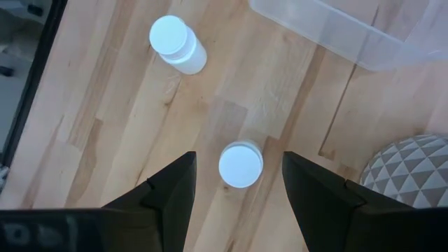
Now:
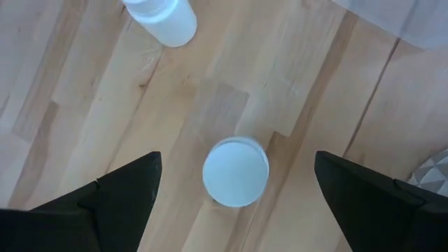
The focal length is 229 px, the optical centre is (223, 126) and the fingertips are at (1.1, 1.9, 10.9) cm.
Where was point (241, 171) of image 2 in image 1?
[245, 165]
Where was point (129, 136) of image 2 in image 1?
[158, 142]
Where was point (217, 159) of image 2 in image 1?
[229, 158]
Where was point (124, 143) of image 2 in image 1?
[155, 148]
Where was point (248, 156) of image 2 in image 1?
[249, 155]
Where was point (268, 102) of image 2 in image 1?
[262, 114]
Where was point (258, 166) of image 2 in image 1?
[255, 162]
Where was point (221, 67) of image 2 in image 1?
[226, 89]
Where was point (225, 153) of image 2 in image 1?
[233, 154]
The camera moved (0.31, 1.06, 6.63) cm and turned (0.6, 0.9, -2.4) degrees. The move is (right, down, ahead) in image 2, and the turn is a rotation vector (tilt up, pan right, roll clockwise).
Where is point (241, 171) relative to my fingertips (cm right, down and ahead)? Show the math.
Same point in image 1: (245, 165)
Lens distortion: small
Corrected for the turn = (245, 165) rotated by (-0.6, -0.9, 2.4) degrees = (240, 168)
Parallax in y = 168 - 171 = -3 px, too small to triangulate
Depth ≈ 12.0 cm
Right of the camera = (x - centre x) × depth / focal length = (241 - 223) × 12.0 / 229 = 0.9 cm
Down from the camera = (y - centre y) × depth / focal length = (171 - 126) × 12.0 / 229 = 2.4 cm
From the fingertips = (right, down, depth) - fingertips = (0.9, 2.4, 12.0) - (1.1, 1.9, 10.9) = (-0.2, 0.5, 1.1) cm
If I closed now, would that point be between the fingertips? maybe
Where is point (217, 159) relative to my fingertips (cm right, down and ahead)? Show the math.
Same point in image 1: (229, 158)
Lens distortion: small
Corrected for the turn = (229, 158) rotated by (-0.6, -0.9, 2.4) degrees = (224, 161)
Parallax in x = 224 - 217 = 7 px, too small to triangulate
Depth ≈ 12.1 cm
Right of the camera = (x - centre x) × depth / focal length = (217 - 223) × 12.1 / 229 = -0.3 cm
Down from the camera = (y - centre y) × depth / focal length = (159 - 126) × 12.1 / 229 = 1.7 cm
From the fingertips = (right, down, depth) - fingertips = (-0.3, 1.7, 12.1) - (1.1, 1.9, 10.9) = (-1.4, -0.2, 1.2) cm
If I closed now, would that point be between the fingertips? maybe
